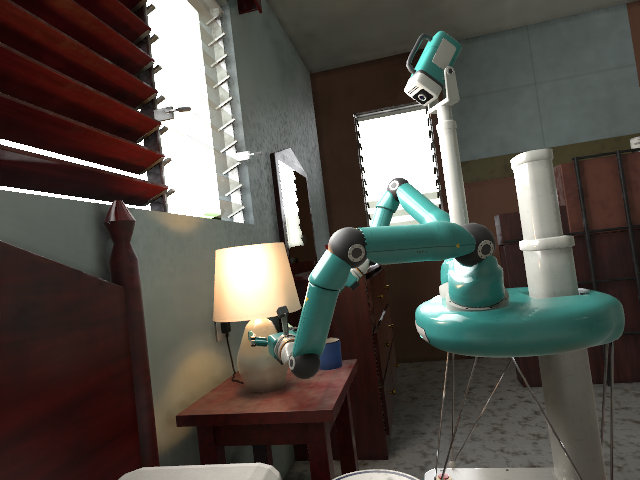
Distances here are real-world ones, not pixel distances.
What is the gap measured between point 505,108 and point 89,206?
326.5 centimetres

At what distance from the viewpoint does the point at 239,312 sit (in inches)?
43.68

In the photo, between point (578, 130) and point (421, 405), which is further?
point (578, 130)

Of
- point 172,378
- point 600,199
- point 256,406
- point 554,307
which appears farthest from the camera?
point 600,199

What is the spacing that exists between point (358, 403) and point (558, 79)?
2.936 metres

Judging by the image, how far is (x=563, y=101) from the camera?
3216 mm

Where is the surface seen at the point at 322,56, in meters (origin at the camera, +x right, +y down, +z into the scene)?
(0.021, -1.508, 3.387)

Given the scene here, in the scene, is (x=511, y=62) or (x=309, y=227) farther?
(x=511, y=62)

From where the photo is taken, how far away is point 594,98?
3.169 metres

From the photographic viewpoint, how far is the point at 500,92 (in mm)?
3319

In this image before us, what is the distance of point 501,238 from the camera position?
2.636m

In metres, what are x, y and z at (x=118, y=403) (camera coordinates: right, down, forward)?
(-0.422, 0.343, 0.864)

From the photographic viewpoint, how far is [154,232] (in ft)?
3.781

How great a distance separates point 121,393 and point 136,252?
35.4 cm

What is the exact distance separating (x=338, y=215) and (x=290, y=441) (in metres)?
2.668

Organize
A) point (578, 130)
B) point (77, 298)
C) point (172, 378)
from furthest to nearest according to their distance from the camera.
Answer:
point (578, 130) > point (172, 378) > point (77, 298)

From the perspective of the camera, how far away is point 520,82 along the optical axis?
129.41 inches

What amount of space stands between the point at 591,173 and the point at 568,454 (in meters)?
1.984

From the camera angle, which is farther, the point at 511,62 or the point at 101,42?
the point at 511,62

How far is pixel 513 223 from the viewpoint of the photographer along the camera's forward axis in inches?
102.49

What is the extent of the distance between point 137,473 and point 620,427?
7.094ft

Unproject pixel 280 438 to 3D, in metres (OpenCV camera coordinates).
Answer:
(-0.101, 0.506, 1.050)

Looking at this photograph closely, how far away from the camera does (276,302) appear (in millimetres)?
1132
